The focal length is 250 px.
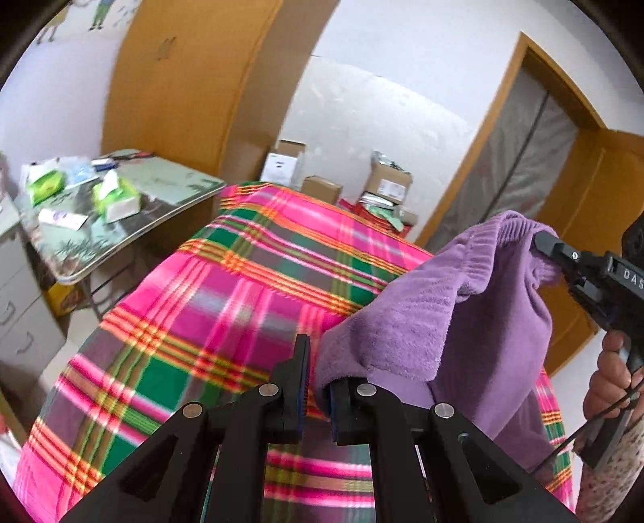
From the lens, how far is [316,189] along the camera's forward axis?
1.078 meters

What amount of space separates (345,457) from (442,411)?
0.481 feet

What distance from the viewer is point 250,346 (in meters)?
0.215

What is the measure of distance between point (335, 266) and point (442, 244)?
1.557 metres

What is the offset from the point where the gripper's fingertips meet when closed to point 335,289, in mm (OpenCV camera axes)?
(19, -17, 193)

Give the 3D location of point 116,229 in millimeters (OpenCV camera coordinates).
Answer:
(-449, -104, 403)

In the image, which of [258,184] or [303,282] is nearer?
[303,282]

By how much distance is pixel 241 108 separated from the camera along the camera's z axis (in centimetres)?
69.7

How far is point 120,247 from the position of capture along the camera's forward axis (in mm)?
388

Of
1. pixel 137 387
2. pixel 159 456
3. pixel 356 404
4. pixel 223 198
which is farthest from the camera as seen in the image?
pixel 223 198

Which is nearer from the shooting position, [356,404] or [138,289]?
[356,404]

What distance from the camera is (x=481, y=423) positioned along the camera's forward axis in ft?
0.490

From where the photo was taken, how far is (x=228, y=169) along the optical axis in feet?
2.851

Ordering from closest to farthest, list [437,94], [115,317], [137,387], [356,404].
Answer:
[356,404] < [137,387] < [115,317] < [437,94]

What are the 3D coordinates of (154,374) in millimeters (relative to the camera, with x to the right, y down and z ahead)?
(-133, 79, 155)

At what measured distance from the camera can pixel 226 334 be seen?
21.4 cm

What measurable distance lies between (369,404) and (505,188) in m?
1.872

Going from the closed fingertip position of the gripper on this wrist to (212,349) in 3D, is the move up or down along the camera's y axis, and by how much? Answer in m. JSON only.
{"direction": "down", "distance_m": 0.029}

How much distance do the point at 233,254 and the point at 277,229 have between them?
0.342 ft

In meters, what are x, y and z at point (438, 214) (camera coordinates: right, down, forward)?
(0.663, -0.348, 1.263)

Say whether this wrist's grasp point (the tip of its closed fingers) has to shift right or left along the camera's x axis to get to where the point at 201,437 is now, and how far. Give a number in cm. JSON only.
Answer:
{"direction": "left", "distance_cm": 3.5}

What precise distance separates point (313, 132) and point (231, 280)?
3.895ft

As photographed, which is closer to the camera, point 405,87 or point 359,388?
point 359,388

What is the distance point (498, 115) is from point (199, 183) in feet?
4.742

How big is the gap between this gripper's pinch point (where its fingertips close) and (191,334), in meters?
0.135

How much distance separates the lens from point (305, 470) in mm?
145

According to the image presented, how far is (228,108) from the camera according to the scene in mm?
655
